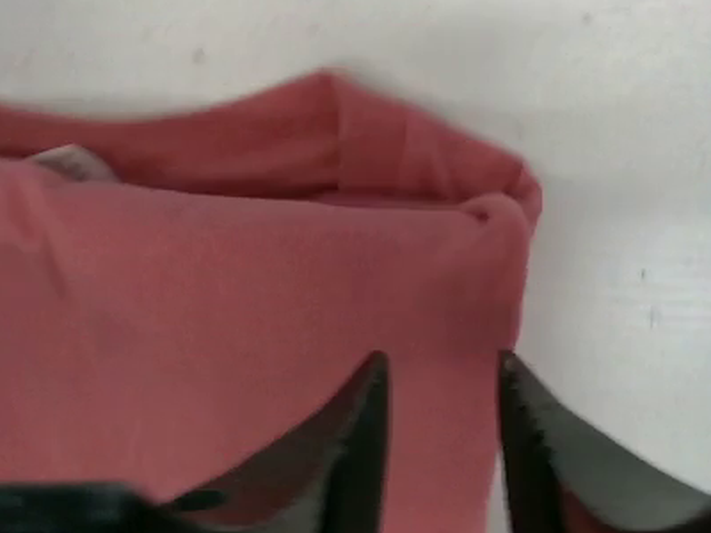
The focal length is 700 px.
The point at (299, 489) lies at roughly 8 cm from the camera.
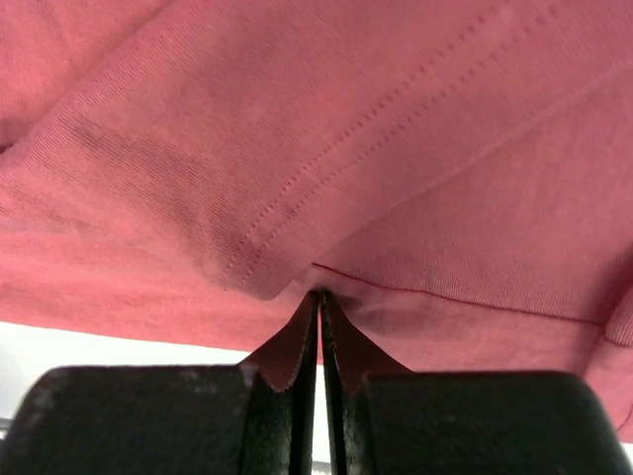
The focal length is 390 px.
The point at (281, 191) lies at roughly 12 cm from the camera.
